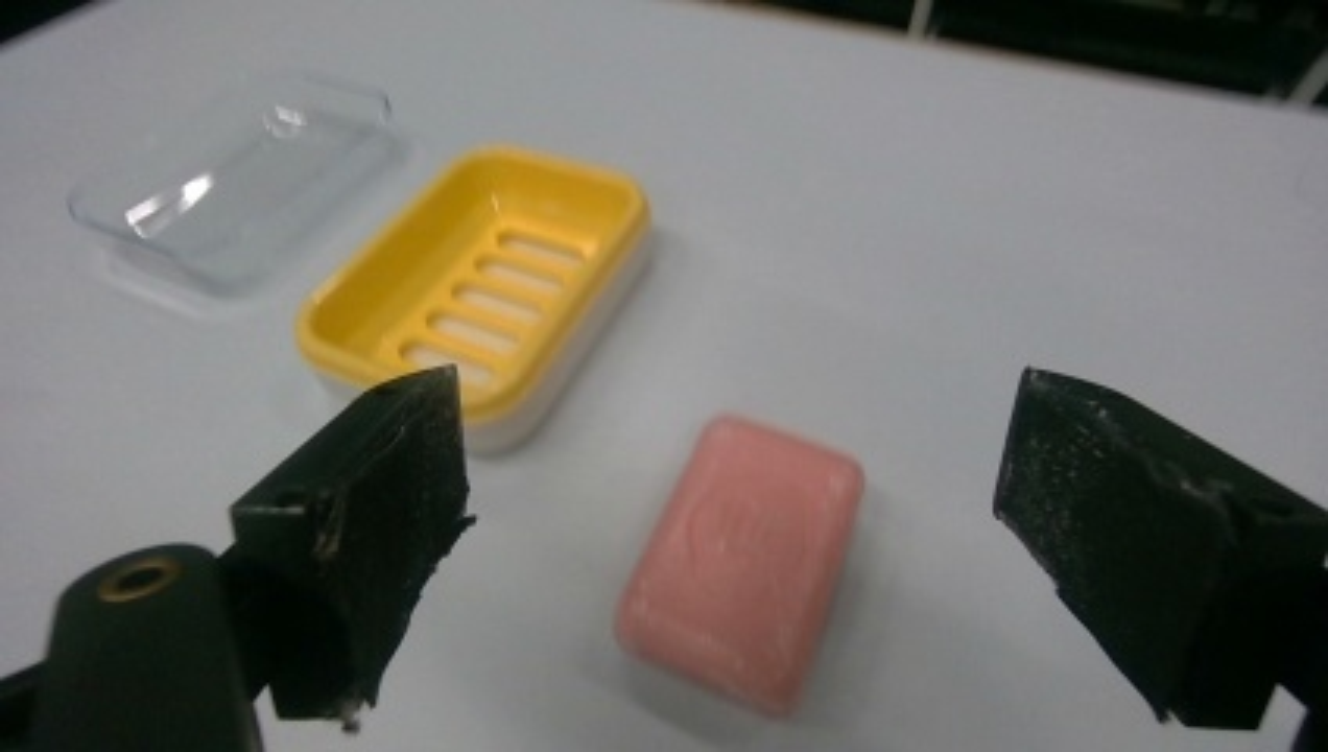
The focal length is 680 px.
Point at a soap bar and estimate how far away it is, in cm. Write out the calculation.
Pixel: (743, 556)
Opposite edges: (695, 679), (802, 439)
Size in the image = sqrt((802 - 695)^2 + (679 - 439)^2) = 263 px
True size ≈ 7.6 cm
Distance = focal length * true size / size in the image = 680 * 7.6 / 263 = 19.7 cm
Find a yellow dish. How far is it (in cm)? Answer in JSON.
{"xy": [477, 283], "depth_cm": 28.3}
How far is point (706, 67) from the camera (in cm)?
40.3
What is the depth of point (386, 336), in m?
0.264
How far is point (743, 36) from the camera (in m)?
0.423
